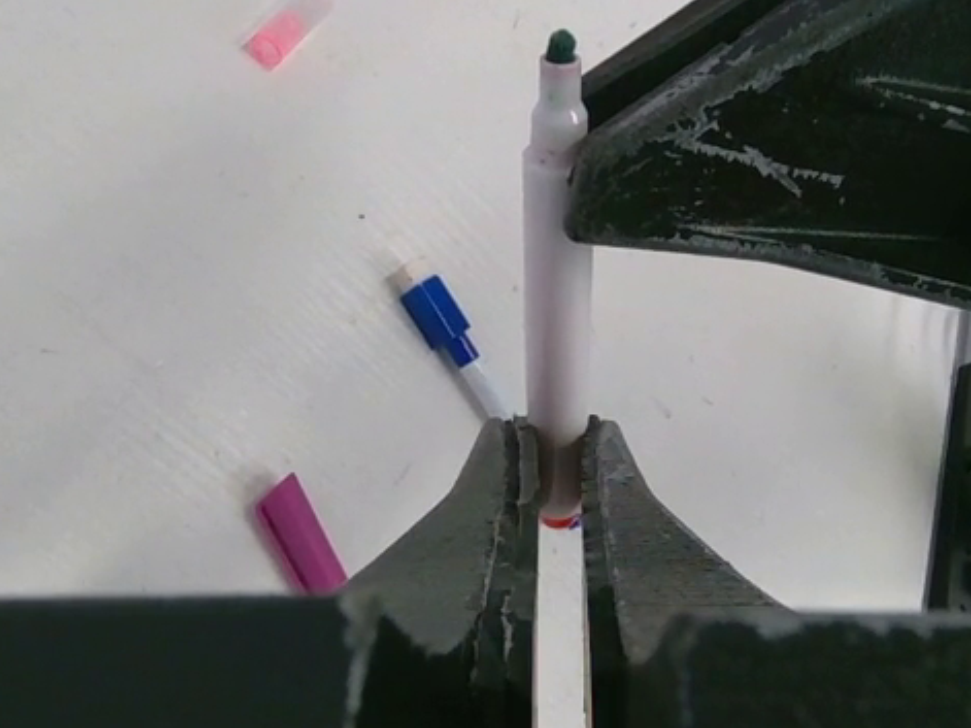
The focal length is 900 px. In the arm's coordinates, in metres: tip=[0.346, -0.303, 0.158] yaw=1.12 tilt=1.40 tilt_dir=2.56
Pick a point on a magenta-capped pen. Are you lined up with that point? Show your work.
Magenta-capped pen: at (287, 518)
Spot straight below the gripper: (253, 585)
Error right in the picture ≈ 0.004 m
Error up in the picture ≈ 0.019 m
Picture right, in the arm's axes = (cos(yaw), sin(yaw)) = (cos(1.12), sin(1.12)) = (0.436, 0.900)
Picture up, in the arm's axes = (-sin(yaw), cos(yaw)) = (-0.900, 0.436)
Move = error right × picture right + error up × picture up = 0.004 × (0.436, 0.900) + 0.019 × (-0.900, 0.436) = (-0.015, 0.012) m
Target = tip + move = (0.346, -0.303) + (-0.015, 0.012) = (0.331, -0.291) m
Length of the move = √((-0.015)² + 0.012²) = 0.019 m
Lined up (within 0.02 m)? 0.019 < 0.02, so yes
